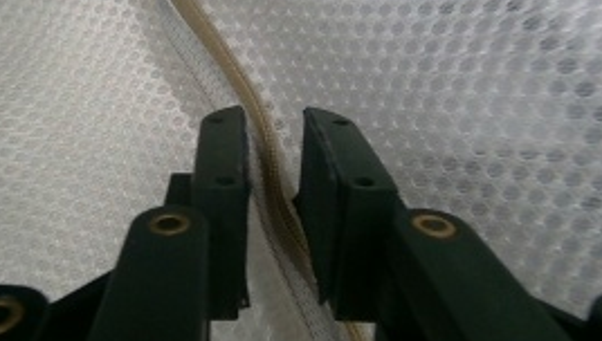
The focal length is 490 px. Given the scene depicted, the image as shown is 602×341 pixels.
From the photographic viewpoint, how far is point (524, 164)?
3.81 inches

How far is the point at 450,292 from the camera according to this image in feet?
0.20

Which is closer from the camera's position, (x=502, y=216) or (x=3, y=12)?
(x=502, y=216)

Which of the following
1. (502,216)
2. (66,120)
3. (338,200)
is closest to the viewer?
(338,200)

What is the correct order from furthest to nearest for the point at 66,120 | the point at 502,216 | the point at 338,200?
the point at 66,120
the point at 502,216
the point at 338,200

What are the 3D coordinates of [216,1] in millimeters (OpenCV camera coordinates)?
(-21, -42, 117)

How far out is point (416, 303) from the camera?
0.07 m

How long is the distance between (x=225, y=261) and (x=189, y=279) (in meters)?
0.02

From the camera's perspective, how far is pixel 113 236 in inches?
3.99

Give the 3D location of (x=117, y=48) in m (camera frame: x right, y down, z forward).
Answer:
(-0.050, -0.033, 0.126)

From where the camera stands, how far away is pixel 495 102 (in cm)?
9.7

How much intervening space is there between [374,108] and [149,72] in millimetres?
60

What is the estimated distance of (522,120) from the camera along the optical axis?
0.314 feet

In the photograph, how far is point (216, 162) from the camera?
0.262 ft

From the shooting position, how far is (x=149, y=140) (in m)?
0.11

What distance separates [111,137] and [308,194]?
2.36 inches

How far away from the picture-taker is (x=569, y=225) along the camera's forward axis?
3.76 inches

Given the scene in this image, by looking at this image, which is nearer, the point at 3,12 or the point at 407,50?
the point at 407,50

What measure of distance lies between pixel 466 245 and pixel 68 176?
0.10 meters

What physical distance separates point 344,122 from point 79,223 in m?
0.07

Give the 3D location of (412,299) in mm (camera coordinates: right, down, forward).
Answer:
(14, 16, 67)
